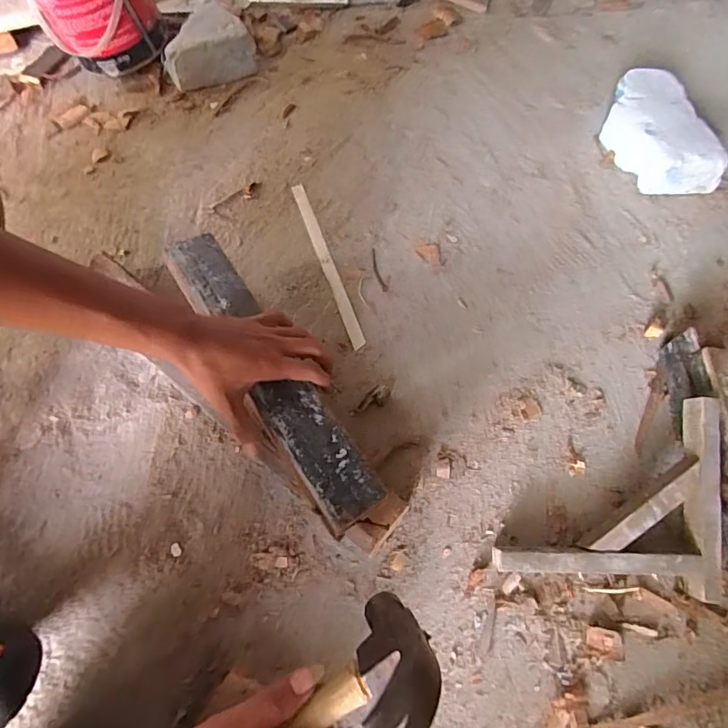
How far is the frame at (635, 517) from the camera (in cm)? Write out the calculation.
Edge pixels: (491, 551), (724, 551)
Physical span ≈ 24.2 cm
Span in pixels = 724 - 491 = 233 px
Focal length ≈ 470 px
Distance = focal length * physical span / span in pixels = 470 * 24.2 / 233 = 48.8 cm
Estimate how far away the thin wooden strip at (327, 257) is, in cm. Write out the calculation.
Edge pixels: (295, 184), (361, 349)
Physical span ≈ 24.0 cm
Span in pixels = sqrt((361 - 295)^2 + (349 - 184)^2) = 178 px
Distance = focal length * physical span / span in pixels = 470 * 24.0 / 178 = 63.4 cm
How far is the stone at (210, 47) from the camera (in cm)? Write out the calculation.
Edge pixels: (164, 57), (257, 57)
Physical span ≈ 15.2 cm
Span in pixels = 257 - 164 = 93 px
Distance = focal length * physical span / span in pixels = 470 * 15.2 / 93 = 76.8 cm
